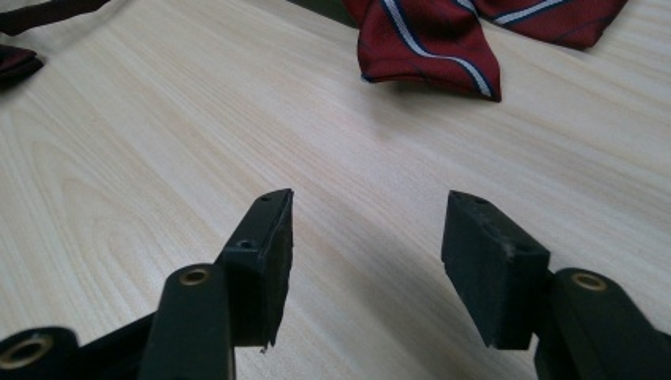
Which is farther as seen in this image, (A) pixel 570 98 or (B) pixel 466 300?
(A) pixel 570 98

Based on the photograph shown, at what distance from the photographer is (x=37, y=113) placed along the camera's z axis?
8.38 inches

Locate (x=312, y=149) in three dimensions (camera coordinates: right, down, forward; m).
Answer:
(-0.010, -0.018, 0.158)

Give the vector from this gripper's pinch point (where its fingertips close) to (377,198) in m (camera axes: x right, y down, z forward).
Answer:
(0.009, -0.003, 0.029)

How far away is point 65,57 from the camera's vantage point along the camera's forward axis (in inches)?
9.07

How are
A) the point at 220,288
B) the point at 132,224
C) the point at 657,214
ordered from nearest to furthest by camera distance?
the point at 220,288 < the point at 657,214 < the point at 132,224

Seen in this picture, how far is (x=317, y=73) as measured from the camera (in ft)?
0.58

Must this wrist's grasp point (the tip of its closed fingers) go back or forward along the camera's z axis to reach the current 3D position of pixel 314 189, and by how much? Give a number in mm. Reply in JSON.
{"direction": "forward", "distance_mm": 37}

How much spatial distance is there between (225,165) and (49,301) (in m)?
0.10

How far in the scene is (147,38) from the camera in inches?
8.61

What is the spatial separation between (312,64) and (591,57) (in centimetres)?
12.6

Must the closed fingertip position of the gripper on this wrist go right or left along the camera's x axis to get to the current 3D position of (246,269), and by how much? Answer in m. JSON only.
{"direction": "left", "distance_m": 0.026}

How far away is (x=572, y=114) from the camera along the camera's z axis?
13.8 centimetres

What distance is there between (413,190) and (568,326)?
8.5 centimetres

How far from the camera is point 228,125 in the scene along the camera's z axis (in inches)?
6.88

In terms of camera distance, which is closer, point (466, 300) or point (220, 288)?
point (220, 288)

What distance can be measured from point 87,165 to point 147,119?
0.04 metres

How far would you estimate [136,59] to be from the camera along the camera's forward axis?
0.21m

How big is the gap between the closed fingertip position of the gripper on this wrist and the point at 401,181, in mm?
37

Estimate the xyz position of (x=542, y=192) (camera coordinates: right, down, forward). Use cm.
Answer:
(7.8, 0.1, 12.8)

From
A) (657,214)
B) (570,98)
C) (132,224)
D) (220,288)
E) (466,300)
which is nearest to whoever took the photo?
(220,288)

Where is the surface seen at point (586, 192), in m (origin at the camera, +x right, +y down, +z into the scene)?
(0.092, 0.001, 0.125)

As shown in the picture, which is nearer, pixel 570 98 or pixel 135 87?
pixel 570 98

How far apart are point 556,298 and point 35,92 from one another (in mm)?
296

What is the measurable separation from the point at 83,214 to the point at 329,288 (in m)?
0.13

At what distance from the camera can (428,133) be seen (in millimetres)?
148

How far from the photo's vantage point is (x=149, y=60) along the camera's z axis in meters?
0.21
